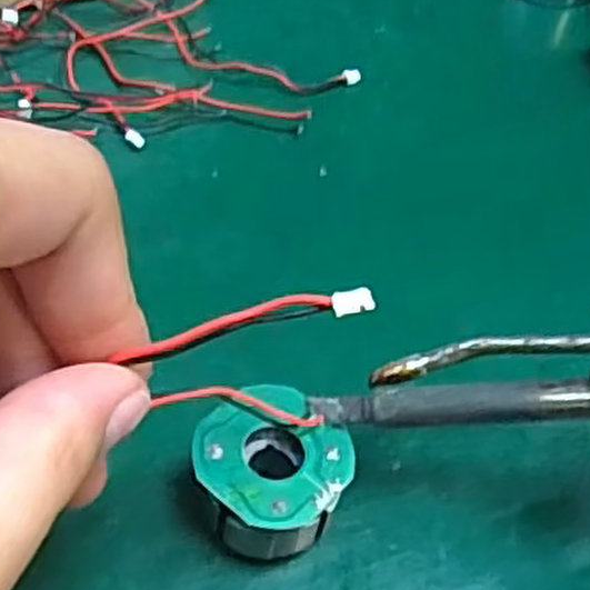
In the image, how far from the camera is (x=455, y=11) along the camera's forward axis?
335 mm

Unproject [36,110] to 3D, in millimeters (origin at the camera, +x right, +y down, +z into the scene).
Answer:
(-82, -58, 271)

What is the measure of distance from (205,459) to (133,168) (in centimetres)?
11.2

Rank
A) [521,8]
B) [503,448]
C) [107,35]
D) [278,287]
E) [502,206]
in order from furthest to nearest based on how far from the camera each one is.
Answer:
[521,8], [107,35], [502,206], [278,287], [503,448]

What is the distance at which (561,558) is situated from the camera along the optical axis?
194 mm

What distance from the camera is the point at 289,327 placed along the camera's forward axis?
227mm

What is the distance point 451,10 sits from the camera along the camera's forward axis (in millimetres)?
334

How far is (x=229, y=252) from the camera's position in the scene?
0.24m

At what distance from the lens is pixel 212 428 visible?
181 millimetres

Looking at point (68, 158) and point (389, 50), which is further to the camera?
point (389, 50)

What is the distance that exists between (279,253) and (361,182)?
0.132 ft

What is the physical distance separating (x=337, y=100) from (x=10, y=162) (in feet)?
0.69

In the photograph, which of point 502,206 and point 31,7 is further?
point 31,7

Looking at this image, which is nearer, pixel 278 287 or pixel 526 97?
pixel 278 287

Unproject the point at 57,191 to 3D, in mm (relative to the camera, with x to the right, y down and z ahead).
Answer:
(-27, -12, 98)

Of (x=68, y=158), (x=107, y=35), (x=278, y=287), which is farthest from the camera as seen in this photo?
(x=107, y=35)

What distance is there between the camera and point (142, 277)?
0.760 ft

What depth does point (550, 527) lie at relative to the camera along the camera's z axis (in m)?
0.20

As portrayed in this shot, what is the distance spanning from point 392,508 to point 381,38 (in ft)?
0.61

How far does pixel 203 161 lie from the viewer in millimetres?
264

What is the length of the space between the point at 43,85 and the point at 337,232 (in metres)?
0.11

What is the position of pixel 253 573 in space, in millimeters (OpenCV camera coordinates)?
(-9, 57, 184)
